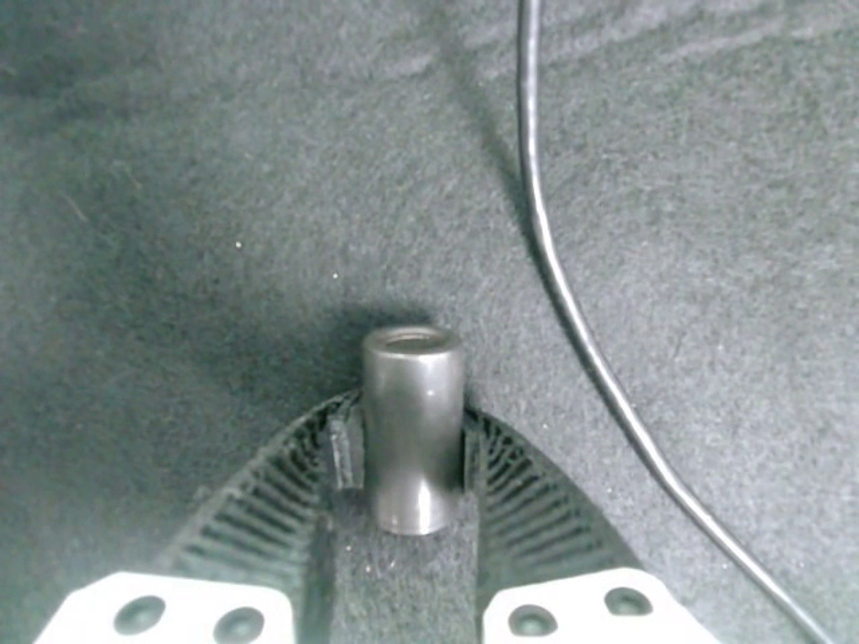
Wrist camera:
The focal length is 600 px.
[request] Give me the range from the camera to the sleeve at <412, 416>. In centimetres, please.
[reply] Roughly 11cm from the viewpoint.
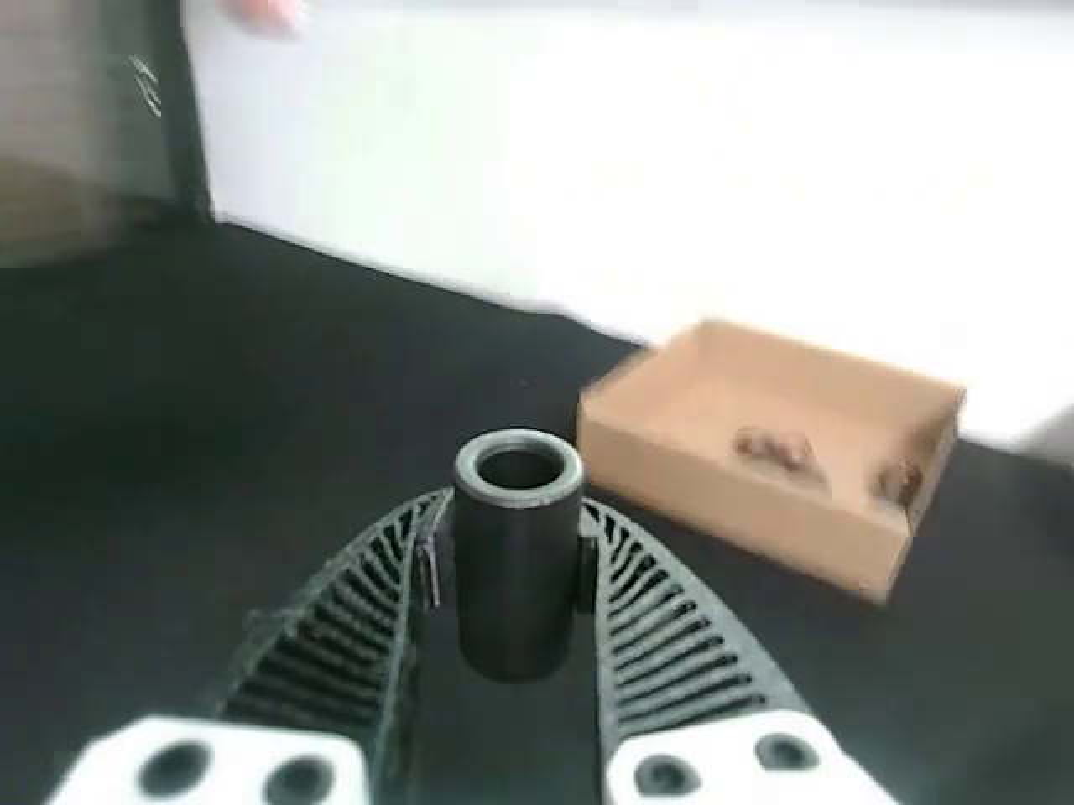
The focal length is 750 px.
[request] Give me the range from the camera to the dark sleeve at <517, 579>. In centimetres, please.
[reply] Roughly 11cm from the viewpoint.
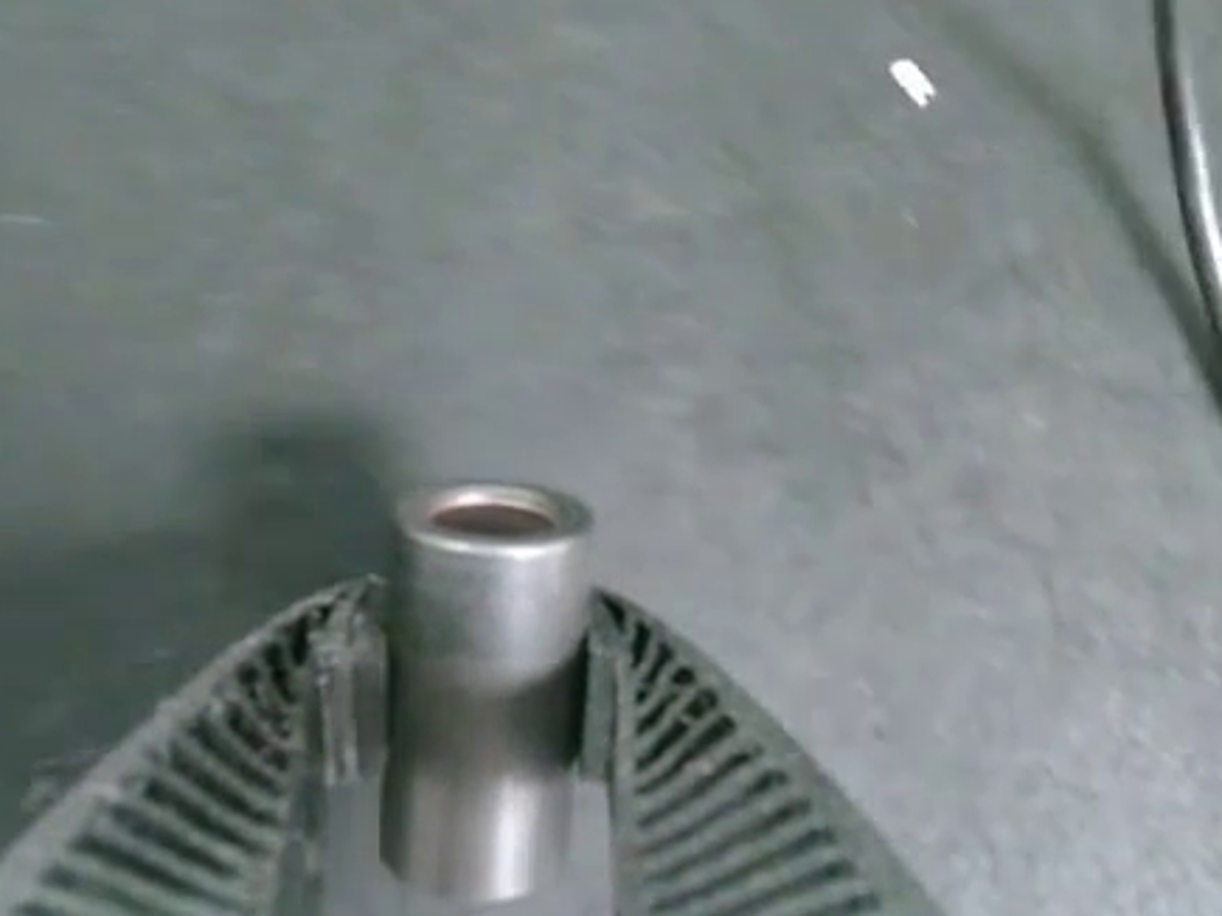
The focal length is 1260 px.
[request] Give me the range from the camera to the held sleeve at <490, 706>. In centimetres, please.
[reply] Roughly 12cm from the viewpoint.
